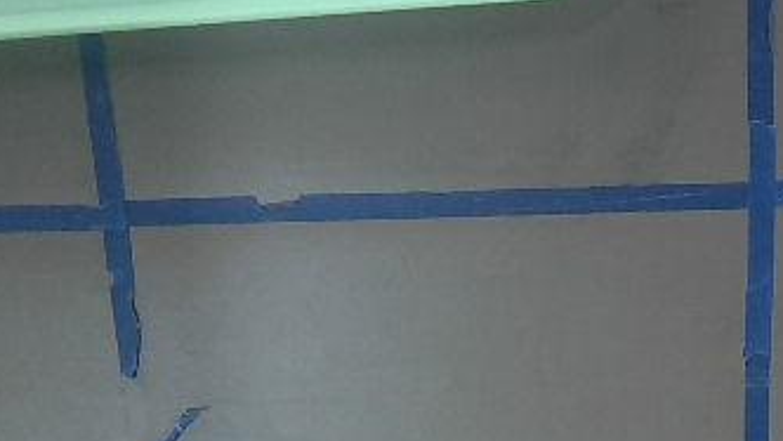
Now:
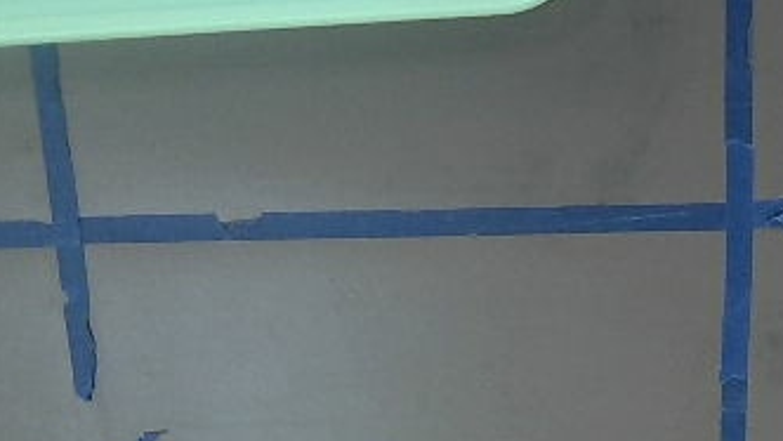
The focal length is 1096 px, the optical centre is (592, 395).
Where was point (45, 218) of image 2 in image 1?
[93, 201]
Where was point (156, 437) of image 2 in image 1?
[198, 414]
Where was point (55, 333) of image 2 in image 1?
[101, 313]
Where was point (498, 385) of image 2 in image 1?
[528, 362]
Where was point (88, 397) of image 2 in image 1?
[133, 375]
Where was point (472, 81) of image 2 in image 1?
[502, 65]
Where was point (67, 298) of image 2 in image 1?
[112, 279]
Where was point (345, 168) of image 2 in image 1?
[380, 151]
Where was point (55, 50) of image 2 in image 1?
[99, 39]
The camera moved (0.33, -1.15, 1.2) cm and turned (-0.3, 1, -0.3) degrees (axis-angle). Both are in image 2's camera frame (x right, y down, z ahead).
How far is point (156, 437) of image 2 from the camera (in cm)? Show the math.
In image 1: (198, 414)
Lens distortion: small
Corrected for the turn = (198, 414) rotated by (0.3, -1, 0.3) degrees = (176, 406)
Parallax in y = 406 − 437 = -31 px
Pixels from centre = 406 − 395 = 11 px
Depth = (focal length × move down − pixels from centre × move ahead) / parallax = (1096 × (-1.15) − 11 × 1.2) / (-31) = (-1260.4 − 13.2) / (-31) = -1273.6 / (-31) = 41.1 cm
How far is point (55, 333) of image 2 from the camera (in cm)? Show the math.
In image 1: (101, 313)
Lens distortion: small
Corrected for the turn = (101, 313) rotated by (0.3, -1, 0.3) degrees = (78, 304)
Parallax in y = 304 − 333 = -29 px
Pixels from centre = 304 − 395 = -91 px
Depth = (focal length × move down − pixels from centre × move ahead) / parallax = (1096 × (-1.15) − (-91) × 1.2) / (-29) = (-1260.4 − (-109.2)) / (-29) = -1151.2 / (-29) = 39.7 cm
